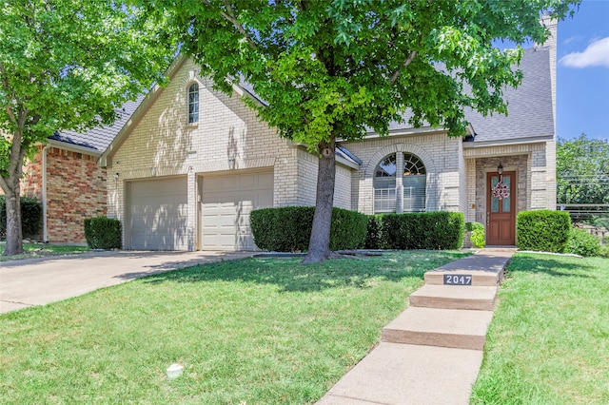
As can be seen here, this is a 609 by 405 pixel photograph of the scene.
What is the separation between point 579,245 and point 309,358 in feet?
36.2

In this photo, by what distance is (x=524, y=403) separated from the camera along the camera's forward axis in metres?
2.55

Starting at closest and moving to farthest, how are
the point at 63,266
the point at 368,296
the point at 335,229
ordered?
the point at 368,296 < the point at 63,266 < the point at 335,229

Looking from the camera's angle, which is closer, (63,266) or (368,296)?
(368,296)

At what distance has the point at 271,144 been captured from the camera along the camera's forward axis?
11.0m

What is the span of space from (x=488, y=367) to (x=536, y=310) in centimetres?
160

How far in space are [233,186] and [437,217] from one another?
607cm

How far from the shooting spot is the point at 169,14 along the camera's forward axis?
804 cm

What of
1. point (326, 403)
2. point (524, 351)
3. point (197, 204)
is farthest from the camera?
point (197, 204)

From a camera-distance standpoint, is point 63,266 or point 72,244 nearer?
point 63,266

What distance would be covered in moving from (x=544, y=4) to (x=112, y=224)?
1257cm

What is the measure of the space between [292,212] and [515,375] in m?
7.25

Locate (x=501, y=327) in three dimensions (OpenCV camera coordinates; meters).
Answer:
(1.89, 1.20, 3.86)

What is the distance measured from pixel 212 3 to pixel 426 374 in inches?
264

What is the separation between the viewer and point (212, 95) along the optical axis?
11.9m

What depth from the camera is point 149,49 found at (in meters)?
11.8

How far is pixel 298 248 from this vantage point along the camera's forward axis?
10.1 m

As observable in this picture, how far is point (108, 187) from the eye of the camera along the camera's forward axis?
13.5 m

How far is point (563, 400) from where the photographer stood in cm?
259

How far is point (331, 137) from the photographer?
26.6ft

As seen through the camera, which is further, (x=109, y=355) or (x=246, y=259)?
(x=246, y=259)

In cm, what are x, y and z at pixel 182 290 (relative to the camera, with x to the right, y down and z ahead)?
(-170, 122, 560)

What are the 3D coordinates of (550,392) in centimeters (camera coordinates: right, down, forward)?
(164, 126, 269)
